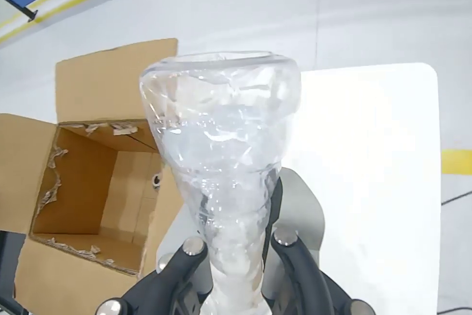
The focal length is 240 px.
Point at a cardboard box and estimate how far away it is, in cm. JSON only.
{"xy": [73, 184], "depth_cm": 50.2}
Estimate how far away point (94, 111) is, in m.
0.416
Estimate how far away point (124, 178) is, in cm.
57.1
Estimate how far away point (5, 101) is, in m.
2.177
